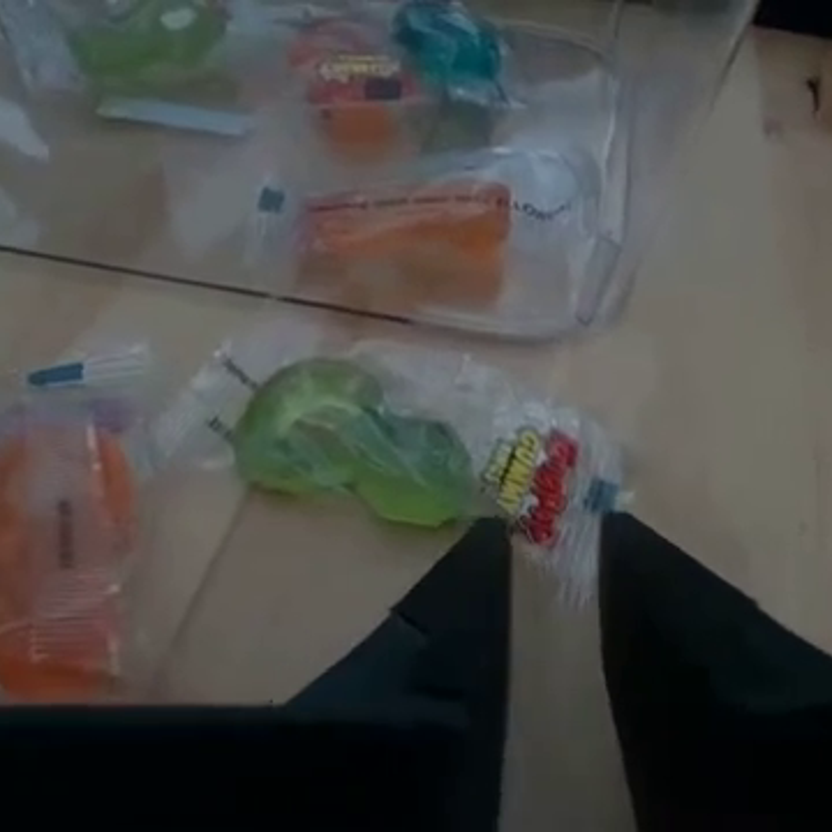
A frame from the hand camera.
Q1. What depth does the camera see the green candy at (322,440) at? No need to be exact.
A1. ~13 cm

